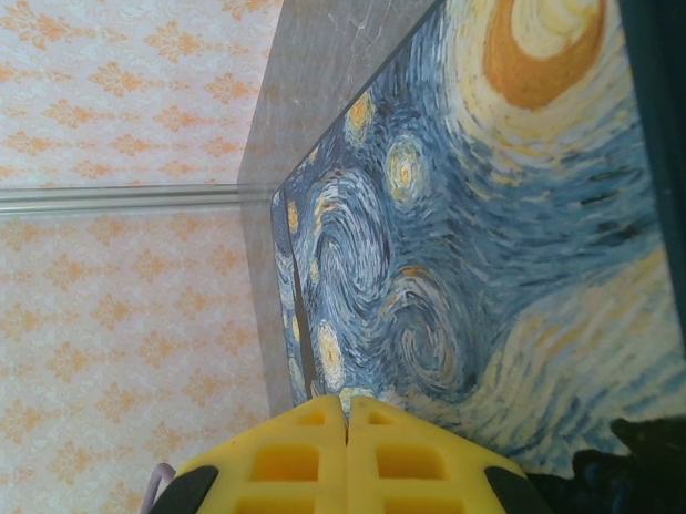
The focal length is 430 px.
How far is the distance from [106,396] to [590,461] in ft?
2.45

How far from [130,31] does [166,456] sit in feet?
1.92

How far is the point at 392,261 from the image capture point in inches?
4.13

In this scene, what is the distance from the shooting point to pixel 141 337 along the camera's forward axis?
705mm

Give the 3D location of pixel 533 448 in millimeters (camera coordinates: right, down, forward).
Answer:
(30, 30, 68)

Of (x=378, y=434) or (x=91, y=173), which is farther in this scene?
(x=91, y=173)

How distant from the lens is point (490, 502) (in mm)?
55

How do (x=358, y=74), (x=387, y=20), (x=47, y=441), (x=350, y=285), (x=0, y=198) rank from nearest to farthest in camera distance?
(x=350, y=285) < (x=387, y=20) < (x=358, y=74) < (x=47, y=441) < (x=0, y=198)

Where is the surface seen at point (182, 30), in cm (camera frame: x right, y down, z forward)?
(-16.6, -23.4, 44.5)

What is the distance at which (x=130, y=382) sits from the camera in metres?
0.68

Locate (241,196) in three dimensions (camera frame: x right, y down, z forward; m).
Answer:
(-0.171, -0.102, 0.732)

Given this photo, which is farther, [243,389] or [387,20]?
[243,389]

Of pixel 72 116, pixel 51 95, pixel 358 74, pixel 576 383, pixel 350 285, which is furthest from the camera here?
pixel 72 116

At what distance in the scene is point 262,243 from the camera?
0.60m

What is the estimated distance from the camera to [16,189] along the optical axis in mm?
680

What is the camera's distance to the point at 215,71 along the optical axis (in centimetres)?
51.0

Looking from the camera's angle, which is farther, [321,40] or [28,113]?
[28,113]

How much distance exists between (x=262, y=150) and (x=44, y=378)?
1.555 feet

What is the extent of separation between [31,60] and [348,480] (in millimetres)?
561

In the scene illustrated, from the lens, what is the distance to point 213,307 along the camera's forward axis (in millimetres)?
755

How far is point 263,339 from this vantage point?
658mm

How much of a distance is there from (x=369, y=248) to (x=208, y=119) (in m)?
0.55

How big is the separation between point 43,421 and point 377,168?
2.405 feet
